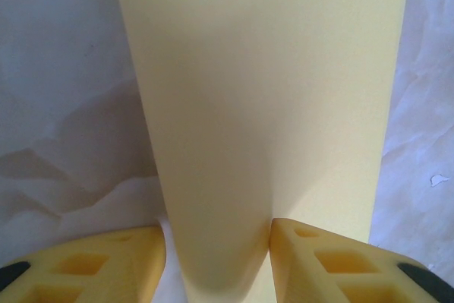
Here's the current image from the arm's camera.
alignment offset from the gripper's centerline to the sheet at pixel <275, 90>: 0.02 metres right / 0.04 metres up.
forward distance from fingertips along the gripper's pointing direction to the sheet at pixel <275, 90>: 0.01 metres.
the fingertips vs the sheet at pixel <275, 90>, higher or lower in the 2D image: Lower.
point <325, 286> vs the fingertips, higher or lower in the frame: Lower.
